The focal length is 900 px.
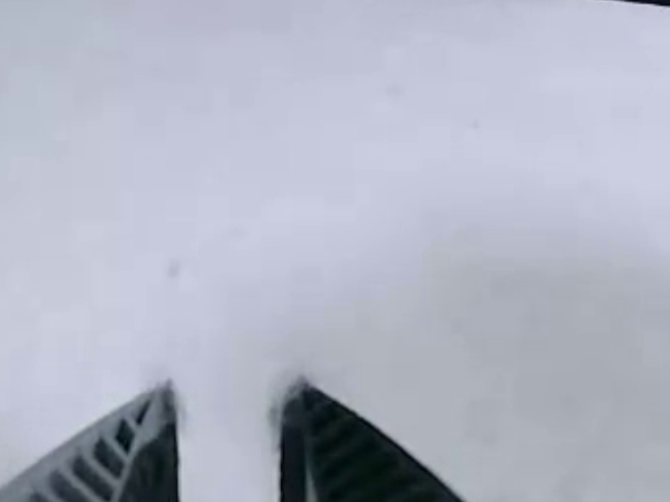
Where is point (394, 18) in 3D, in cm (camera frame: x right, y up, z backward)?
(2.1, 8.4, -33.0)

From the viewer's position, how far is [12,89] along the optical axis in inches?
11.63

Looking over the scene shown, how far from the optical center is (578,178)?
293 mm

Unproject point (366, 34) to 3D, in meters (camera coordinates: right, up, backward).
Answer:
(0.011, 0.078, -0.325)

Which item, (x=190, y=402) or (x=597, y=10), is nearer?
(x=190, y=402)

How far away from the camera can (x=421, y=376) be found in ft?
0.809

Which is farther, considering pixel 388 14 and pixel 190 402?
pixel 388 14

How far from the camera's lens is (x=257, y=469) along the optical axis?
227 millimetres

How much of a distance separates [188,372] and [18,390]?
0.046 meters

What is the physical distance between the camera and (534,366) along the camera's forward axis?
252 millimetres

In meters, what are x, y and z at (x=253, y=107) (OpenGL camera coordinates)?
(-0.027, 0.048, -0.299)

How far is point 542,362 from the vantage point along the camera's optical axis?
253mm

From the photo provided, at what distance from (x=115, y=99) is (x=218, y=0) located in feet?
0.201

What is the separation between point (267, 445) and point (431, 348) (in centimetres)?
5.3

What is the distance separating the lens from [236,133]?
0.291 m

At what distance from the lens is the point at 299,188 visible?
28.1 centimetres

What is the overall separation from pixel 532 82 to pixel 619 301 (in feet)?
0.287

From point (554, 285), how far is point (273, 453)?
0.096m

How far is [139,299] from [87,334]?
0.018 metres

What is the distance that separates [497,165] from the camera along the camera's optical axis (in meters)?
0.294
